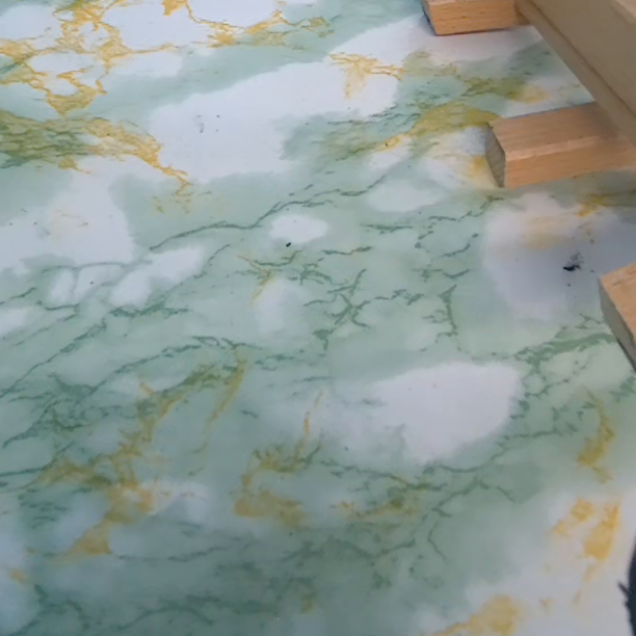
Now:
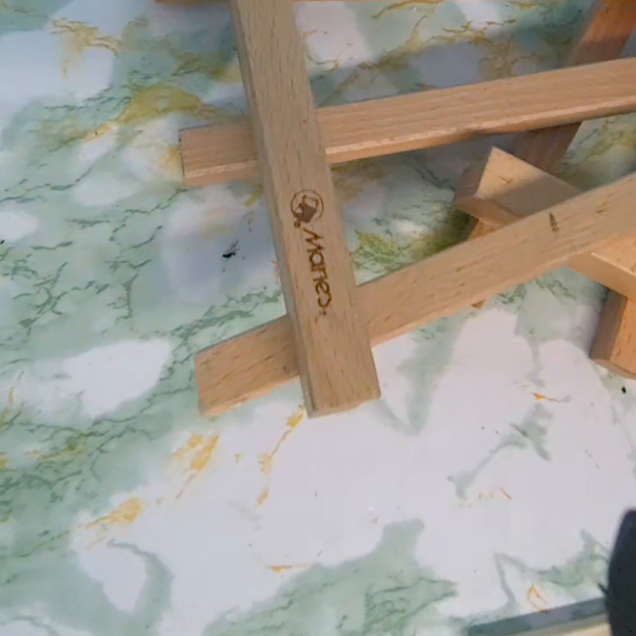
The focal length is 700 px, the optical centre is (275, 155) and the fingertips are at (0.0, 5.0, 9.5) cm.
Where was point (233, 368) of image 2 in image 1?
out of view
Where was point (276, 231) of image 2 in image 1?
out of view
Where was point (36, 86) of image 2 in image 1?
[318, 105]
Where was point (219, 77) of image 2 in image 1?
[516, 97]
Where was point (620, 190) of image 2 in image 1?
out of view
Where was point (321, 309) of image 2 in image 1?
out of view
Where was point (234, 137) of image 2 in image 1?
[561, 118]
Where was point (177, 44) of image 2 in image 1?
[463, 70]
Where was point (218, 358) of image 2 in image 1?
out of view
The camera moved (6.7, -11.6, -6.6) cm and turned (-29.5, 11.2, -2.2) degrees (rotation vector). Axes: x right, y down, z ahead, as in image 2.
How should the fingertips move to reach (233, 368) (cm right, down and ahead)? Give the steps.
Same point in image 1: out of view, so can't triangulate
Depth: about 22.5 cm
Right of the camera: about -1.4 cm
Down from the camera: about 6.4 cm
From the fingertips = (right, down, depth) - fingertips = (-1.4, 6.4, 22.5) - (0.0, 5.0, 9.5) = (-1.4, 1.4, 13.0) cm
Is that point where the fingertips would close? no
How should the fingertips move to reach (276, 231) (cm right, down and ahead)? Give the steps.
Same point in image 1: out of view, so can't triangulate
Depth: about 21.9 cm
Right of the camera: about 0.0 cm
Down from the camera: about 2.2 cm
From the fingertips = (right, down, depth) - fingertips = (0.0, 2.2, 21.9) - (0.0, 5.0, 9.5) = (0.0, -2.8, 12.4) cm
Is that point where the fingertips would close? no
